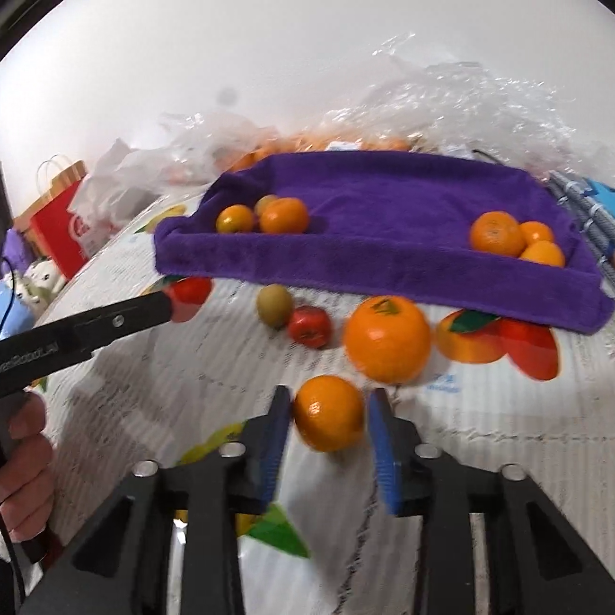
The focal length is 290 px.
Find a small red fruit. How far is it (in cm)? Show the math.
Position in the image: (310, 327)
Opposite edges: (290, 319), (331, 333)
Size in the image = √((331 - 290)² + (333 - 319)²) = 43 px
True size ≈ 2.3 cm
Distance = focal length · true size / size in the image = 290 · 2.3 / 43 = 15.5 cm
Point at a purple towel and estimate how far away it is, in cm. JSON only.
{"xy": [391, 216], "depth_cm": 24.6}
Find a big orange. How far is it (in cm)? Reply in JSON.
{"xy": [496, 231], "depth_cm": 17.2}
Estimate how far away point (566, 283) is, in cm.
13.4
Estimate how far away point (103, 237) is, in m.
0.57
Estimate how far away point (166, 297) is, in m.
0.15
